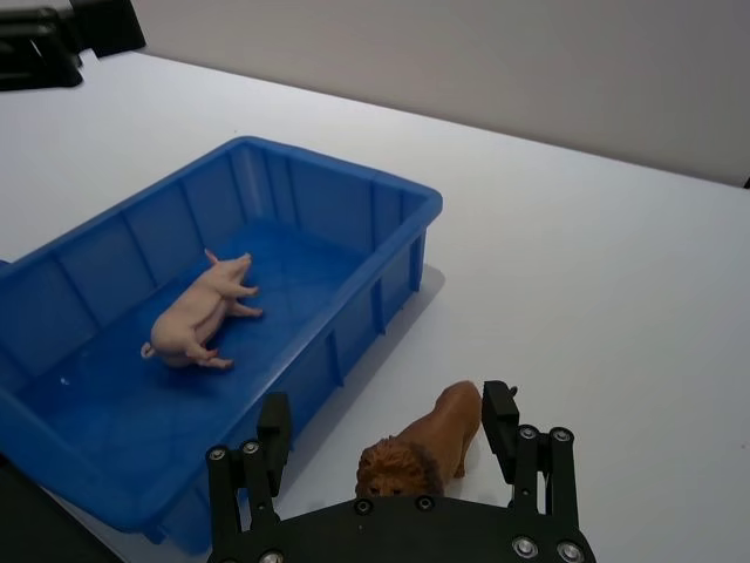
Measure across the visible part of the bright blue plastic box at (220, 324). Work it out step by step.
Physical size ≈ 18.3 cm
Endpoints: (91, 219), (321, 406)
Apparent size = √((321 − 91)² + (406 − 219)²) = 296 px
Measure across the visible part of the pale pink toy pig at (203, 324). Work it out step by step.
Physical size ≈ 8.9 cm
Endpoints: (179, 366), (246, 253)
Apparent size = √((246 − 179)² + (366 − 253)²) = 131 px
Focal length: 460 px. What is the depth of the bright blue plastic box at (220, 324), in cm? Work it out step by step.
Distance = focal length × physical size ÷ apparent size = 460 × 18.3 ÷ 296 = 28.4 cm
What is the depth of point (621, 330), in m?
0.30
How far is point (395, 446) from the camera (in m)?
0.17
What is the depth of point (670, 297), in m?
0.33
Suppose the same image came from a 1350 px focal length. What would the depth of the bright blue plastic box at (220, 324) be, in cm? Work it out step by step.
Distance = focal length × physical size ÷ apparent size = 1350 × 18.3 ÷ 296 = 83.5 cm
